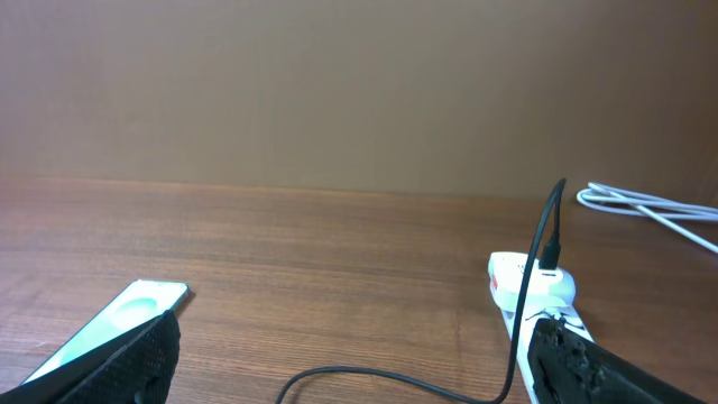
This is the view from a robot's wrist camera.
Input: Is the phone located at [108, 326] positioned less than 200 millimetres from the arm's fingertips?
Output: no
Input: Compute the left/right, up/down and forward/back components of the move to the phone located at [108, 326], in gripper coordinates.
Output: left: 236 millimetres, down: 178 millimetres and forward: 188 millimetres
